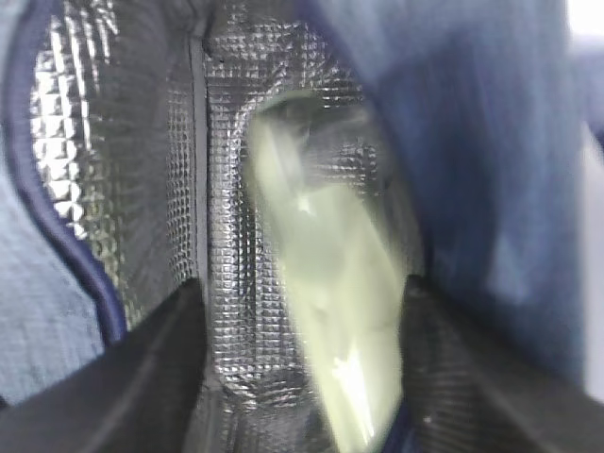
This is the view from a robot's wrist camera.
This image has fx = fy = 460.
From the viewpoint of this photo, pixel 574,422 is 61 millimeters away.
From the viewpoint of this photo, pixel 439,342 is 87 millimeters away.
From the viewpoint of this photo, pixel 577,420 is 62 millimeters away.
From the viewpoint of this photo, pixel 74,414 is 64 millimeters away.
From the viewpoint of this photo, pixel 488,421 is 65 millimeters away.
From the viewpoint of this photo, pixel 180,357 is 82 millimeters away.
